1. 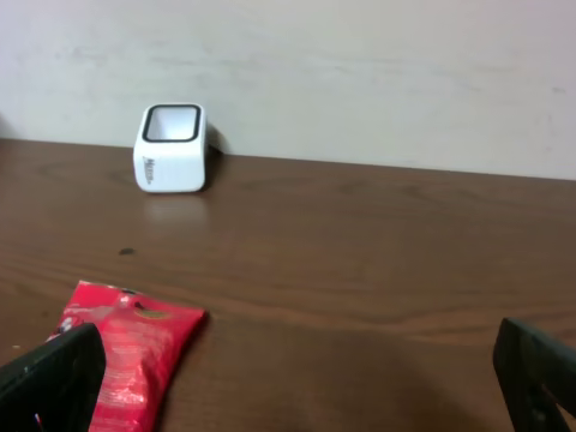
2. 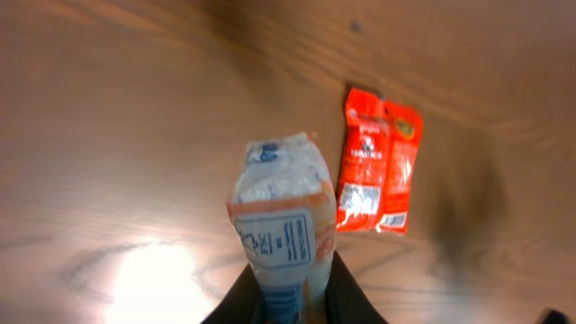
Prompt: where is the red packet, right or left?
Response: right

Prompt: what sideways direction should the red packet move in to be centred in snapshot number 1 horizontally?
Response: right

